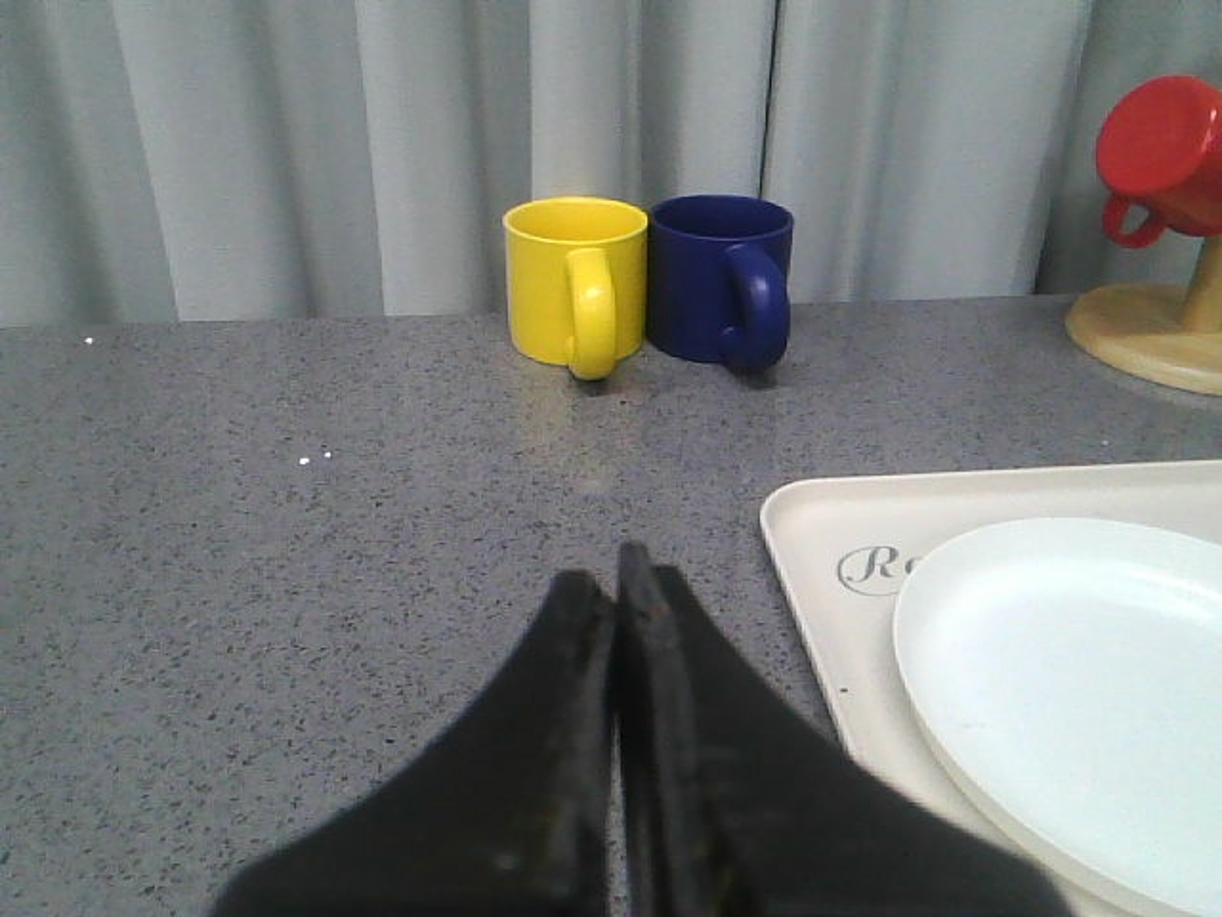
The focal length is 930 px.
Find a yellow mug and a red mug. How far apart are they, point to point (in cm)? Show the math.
Yellow mug: pixel (575, 249), depth ≈ 53.3 cm
Red mug: pixel (1159, 138), depth ≈ 49.4 cm
Gap in the image plane ≈ 31.2 cm
Depth gap = 53.3 − 49.4 = 3.9 cm
Distance = √(gap in the image plane² + depth gap²) = √(31.2² + 3.9²) = 31.4 cm
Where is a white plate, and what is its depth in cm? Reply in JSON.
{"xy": [1058, 640], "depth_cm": 36.5}
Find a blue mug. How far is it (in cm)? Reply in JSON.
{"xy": [718, 247], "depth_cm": 53.8}
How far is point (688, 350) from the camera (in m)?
0.583
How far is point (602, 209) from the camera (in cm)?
60.4
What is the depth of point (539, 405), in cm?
53.4
